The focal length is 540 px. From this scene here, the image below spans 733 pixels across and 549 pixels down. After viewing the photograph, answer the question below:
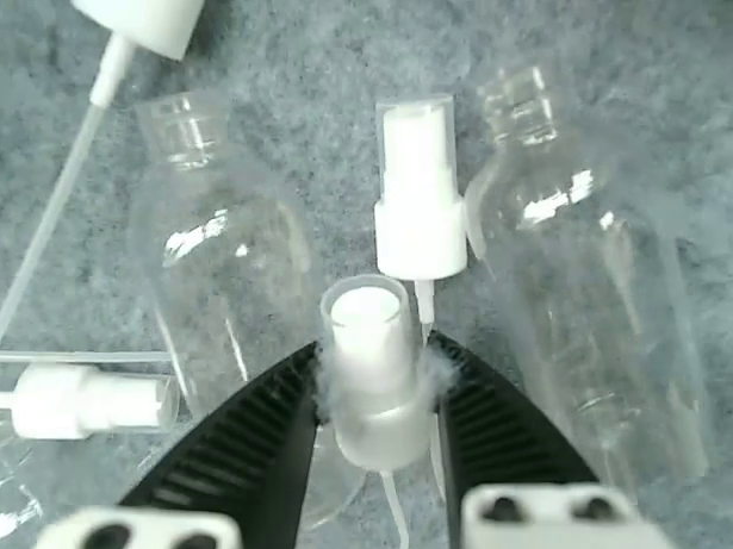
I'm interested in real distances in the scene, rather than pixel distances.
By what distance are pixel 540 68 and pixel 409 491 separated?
13.7cm

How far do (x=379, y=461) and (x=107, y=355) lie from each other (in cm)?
9.5

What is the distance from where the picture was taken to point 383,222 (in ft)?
0.436

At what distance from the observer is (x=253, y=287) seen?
0.155 meters

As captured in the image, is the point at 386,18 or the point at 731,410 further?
the point at 731,410

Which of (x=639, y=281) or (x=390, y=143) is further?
(x=639, y=281)

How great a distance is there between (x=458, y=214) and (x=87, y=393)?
0.118 m

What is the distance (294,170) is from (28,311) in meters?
0.093

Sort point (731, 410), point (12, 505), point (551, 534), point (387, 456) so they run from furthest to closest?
point (12, 505) → point (731, 410) → point (387, 456) → point (551, 534)

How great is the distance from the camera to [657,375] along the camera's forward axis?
162mm

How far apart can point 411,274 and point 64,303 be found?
10.5cm

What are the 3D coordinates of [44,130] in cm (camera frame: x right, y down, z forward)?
(-8.3, -3.7, 13.9)

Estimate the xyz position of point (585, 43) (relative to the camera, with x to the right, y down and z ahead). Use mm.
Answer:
(51, -54, 126)

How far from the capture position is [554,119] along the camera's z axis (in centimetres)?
13.3

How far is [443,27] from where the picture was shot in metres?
0.126

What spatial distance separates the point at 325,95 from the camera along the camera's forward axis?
0.436 feet

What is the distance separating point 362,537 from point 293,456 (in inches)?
4.33

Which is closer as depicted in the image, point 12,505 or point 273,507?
point 273,507

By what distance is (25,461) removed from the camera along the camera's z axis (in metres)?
0.185

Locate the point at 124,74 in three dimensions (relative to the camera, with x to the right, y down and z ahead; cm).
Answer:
(-5.9, -4.8, 13.0)

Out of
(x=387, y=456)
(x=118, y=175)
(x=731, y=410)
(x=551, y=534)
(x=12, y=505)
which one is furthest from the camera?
(x=12, y=505)

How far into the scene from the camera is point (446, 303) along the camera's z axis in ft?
0.508

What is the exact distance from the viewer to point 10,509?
0.194 meters
